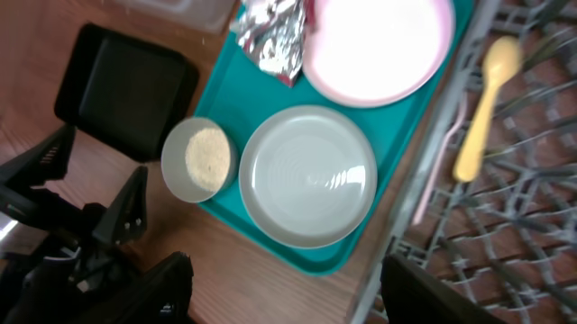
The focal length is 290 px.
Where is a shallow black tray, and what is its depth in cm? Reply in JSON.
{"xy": [129, 84], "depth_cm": 53.3}
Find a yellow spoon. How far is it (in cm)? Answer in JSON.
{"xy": [503, 58], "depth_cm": 29.3}
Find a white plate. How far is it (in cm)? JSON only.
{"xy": [307, 171], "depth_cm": 40.2}
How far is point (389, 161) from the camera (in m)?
0.362
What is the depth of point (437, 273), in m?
0.337
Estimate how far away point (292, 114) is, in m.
0.403
